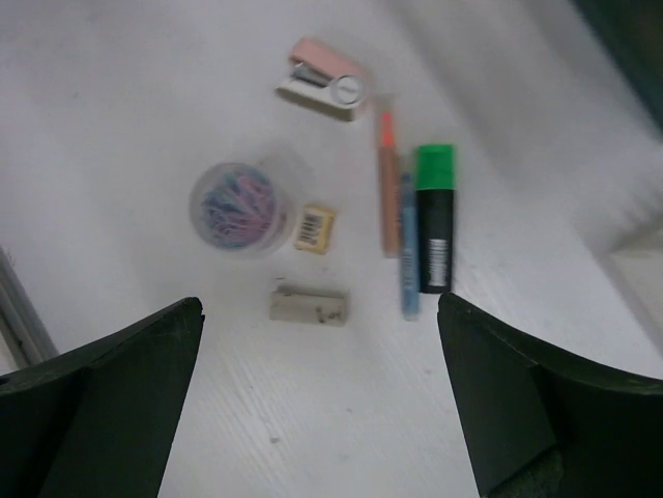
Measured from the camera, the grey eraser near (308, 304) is 0.293 m away.
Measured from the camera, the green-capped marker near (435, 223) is 0.284 m away.
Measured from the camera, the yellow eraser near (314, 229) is 0.292 m away.
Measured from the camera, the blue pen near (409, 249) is 0.289 m away.
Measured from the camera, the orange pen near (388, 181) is 0.294 m away.
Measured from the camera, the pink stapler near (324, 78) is 0.286 m away.
